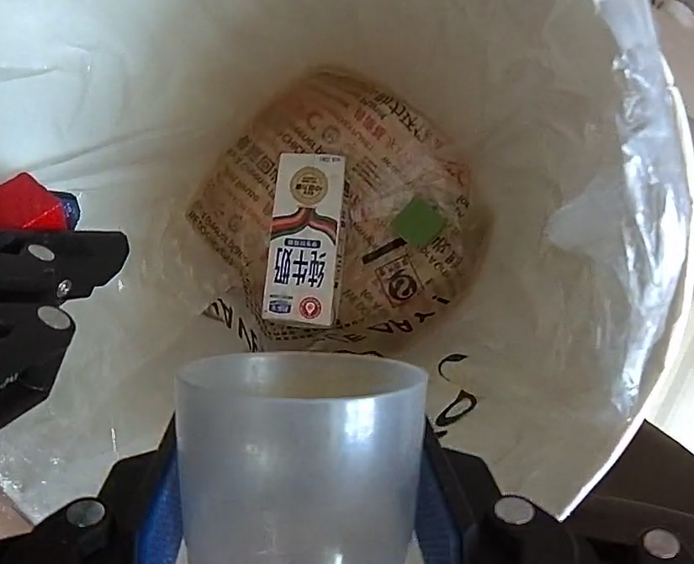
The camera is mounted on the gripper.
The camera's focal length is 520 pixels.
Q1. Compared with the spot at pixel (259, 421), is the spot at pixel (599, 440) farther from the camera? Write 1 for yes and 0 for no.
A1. 1

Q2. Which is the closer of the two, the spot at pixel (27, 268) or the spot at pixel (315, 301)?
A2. The spot at pixel (27, 268) is nearer.

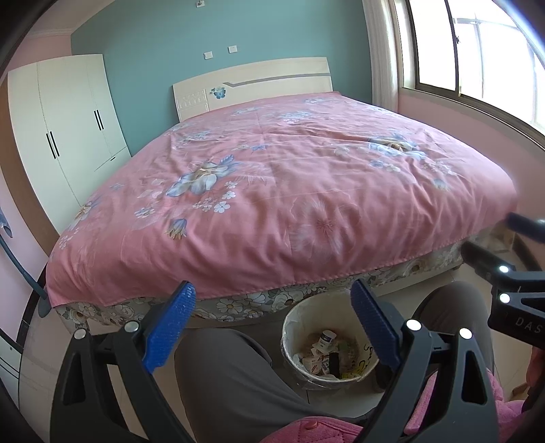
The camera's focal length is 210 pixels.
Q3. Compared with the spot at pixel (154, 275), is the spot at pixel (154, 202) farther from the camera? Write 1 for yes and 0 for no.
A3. 1

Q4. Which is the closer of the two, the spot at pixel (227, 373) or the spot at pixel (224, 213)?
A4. The spot at pixel (227, 373) is nearer.

